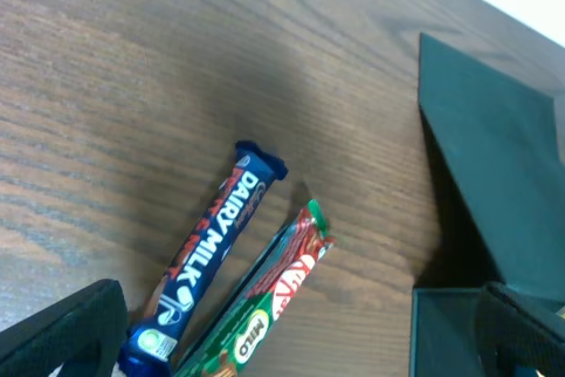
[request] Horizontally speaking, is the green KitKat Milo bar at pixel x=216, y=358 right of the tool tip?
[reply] no
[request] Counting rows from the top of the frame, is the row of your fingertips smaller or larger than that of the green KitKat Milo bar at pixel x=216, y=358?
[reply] smaller
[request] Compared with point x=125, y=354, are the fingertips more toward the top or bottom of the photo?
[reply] top
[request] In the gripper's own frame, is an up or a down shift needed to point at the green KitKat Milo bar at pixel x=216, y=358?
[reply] down
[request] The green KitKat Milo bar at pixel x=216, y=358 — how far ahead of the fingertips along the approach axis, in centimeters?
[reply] 6.2 cm
